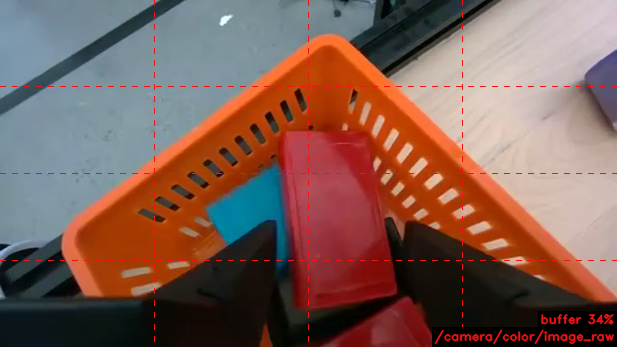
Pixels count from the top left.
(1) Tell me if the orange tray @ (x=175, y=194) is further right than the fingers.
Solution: no
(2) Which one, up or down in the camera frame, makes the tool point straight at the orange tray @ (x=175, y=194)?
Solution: up
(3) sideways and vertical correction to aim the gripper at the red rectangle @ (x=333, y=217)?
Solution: left: 0.003 m / up: 0.007 m
